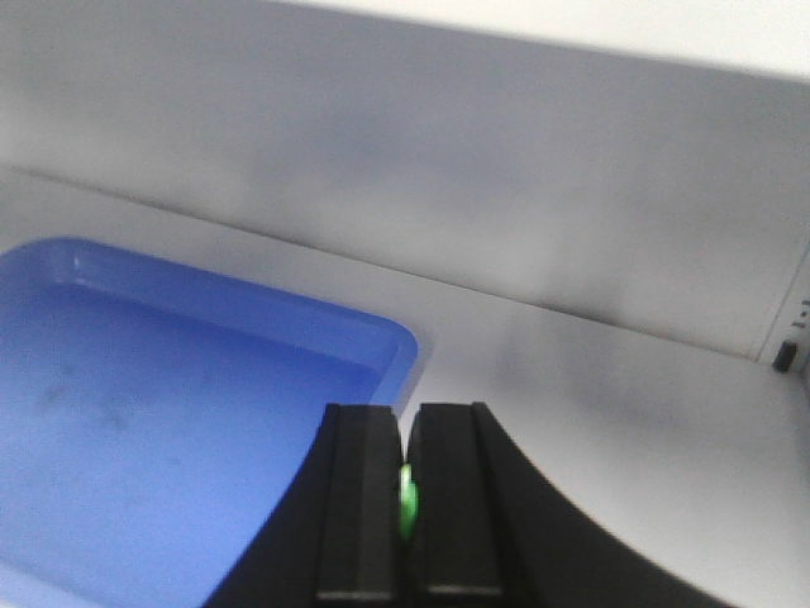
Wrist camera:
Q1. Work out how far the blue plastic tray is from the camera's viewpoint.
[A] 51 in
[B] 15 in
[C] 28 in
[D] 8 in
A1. B

